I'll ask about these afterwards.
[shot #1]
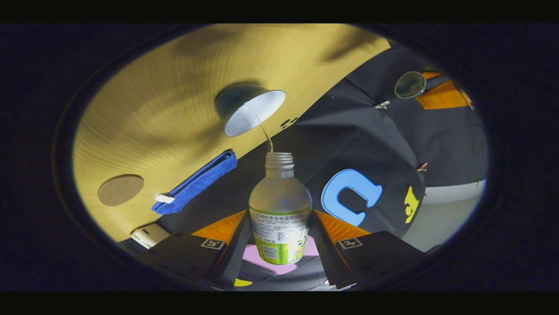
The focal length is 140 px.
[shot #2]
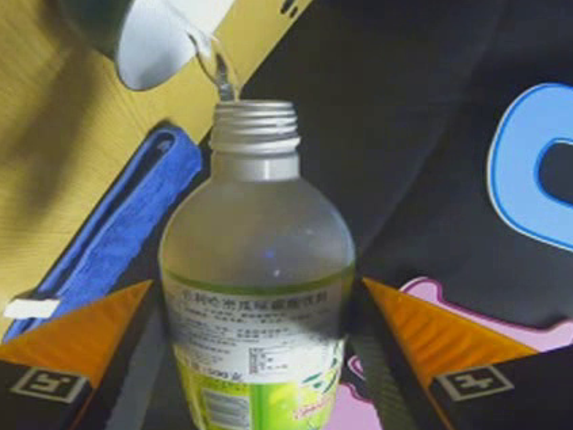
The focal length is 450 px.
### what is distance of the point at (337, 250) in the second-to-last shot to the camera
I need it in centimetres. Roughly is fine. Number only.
6

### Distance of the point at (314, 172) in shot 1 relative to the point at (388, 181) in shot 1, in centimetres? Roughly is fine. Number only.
42

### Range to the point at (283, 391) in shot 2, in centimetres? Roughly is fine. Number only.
13

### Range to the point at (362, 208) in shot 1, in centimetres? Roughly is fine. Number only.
50

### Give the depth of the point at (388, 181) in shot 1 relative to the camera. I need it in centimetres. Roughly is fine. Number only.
56

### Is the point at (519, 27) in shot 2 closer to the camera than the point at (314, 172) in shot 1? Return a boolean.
True

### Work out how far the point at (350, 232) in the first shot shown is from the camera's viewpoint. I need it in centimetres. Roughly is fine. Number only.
8

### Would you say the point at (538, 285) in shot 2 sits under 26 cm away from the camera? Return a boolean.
False

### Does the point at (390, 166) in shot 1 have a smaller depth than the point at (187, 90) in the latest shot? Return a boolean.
False

